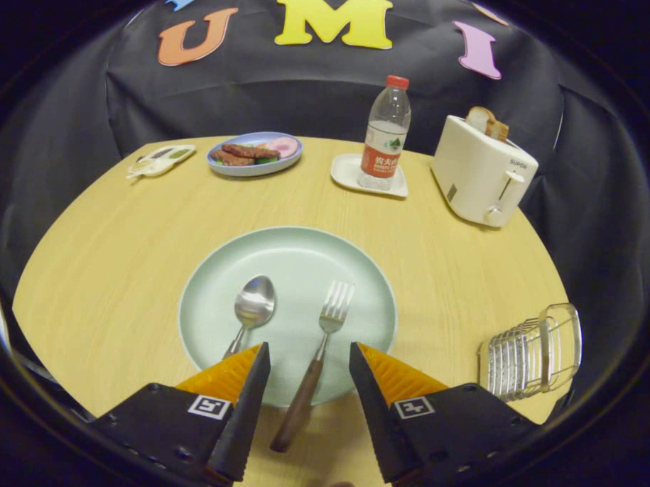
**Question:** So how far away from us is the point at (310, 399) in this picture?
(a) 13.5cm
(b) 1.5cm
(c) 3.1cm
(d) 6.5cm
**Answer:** (a)

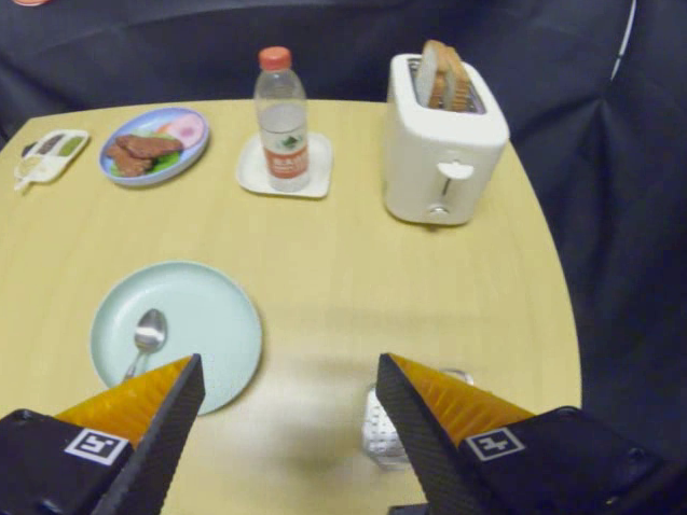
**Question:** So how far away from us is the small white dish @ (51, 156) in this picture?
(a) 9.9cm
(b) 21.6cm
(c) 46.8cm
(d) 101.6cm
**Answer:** (c)

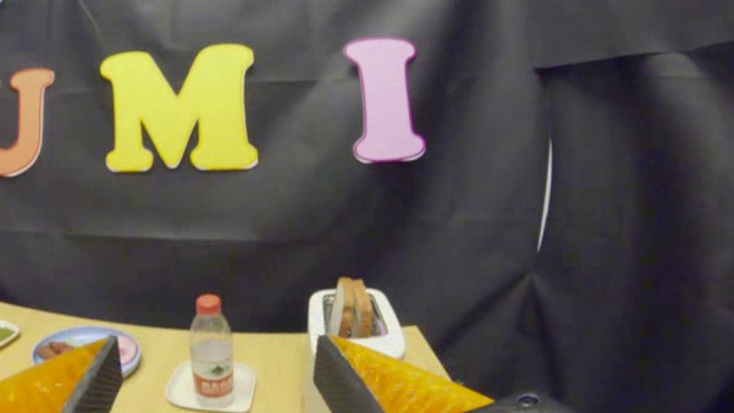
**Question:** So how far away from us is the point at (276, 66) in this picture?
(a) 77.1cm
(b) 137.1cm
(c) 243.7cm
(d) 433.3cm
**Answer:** (a)

